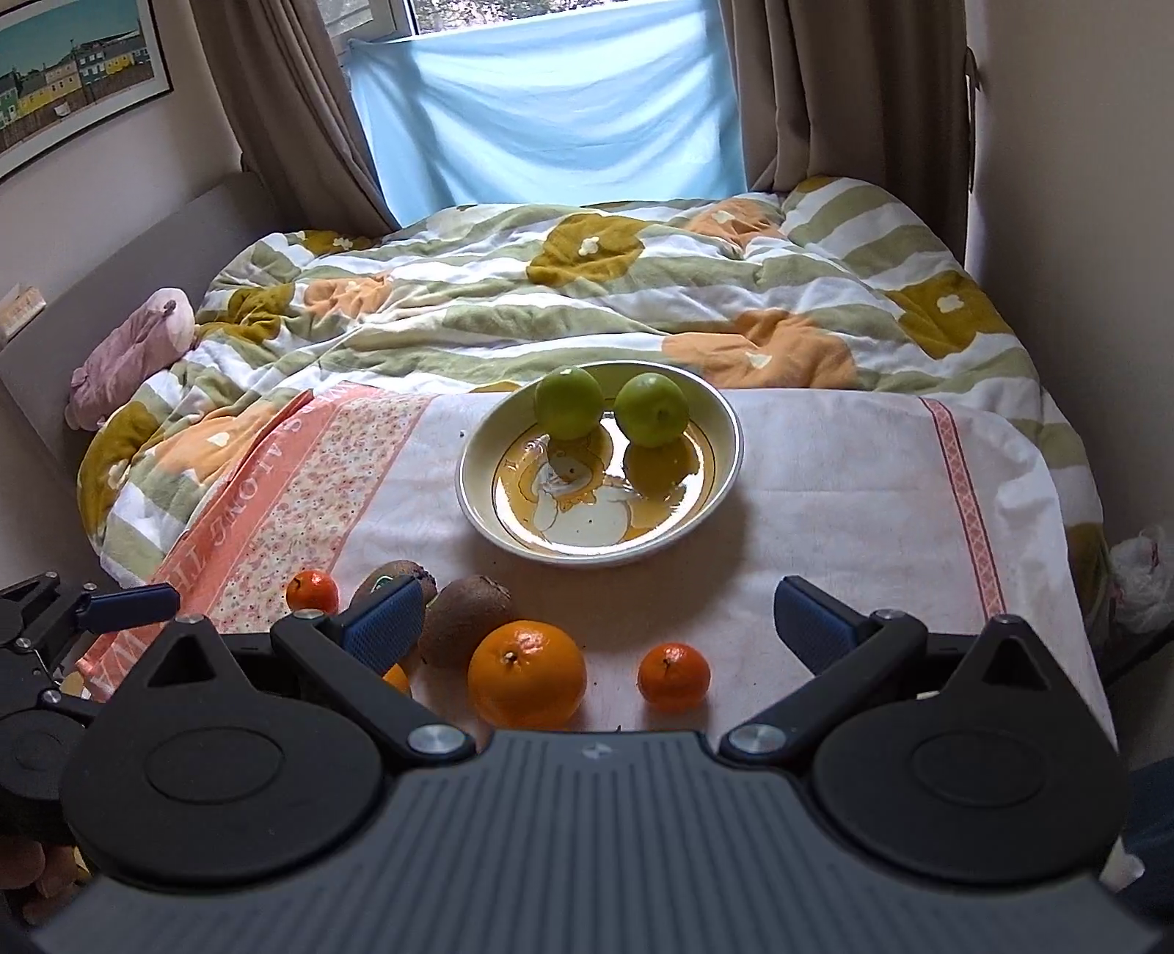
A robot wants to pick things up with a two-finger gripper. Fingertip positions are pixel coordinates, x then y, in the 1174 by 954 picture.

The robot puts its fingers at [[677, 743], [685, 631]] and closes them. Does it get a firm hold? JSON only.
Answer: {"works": true}

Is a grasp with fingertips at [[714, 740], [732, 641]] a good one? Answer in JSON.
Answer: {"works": false, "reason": "slips"}

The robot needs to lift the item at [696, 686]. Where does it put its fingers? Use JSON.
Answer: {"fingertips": [[619, 691], [728, 677]]}

